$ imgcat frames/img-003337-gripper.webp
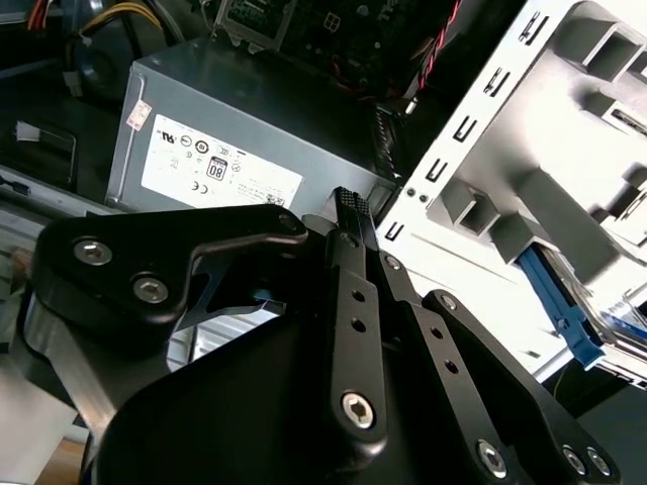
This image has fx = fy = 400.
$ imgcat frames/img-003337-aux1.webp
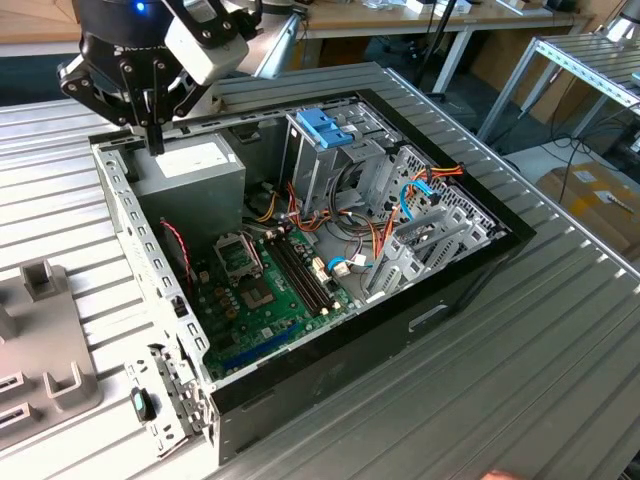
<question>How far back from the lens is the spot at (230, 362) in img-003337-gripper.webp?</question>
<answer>About 71 millimetres.</answer>
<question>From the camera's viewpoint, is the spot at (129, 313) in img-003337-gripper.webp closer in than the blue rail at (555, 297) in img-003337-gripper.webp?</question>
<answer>Yes.</answer>
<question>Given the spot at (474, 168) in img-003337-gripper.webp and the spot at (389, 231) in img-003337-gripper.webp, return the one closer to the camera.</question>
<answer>The spot at (389, 231) in img-003337-gripper.webp.</answer>
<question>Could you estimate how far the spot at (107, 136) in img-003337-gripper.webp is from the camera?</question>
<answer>About 301 millimetres.</answer>
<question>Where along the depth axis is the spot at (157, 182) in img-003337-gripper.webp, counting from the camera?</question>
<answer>About 213 millimetres.</answer>
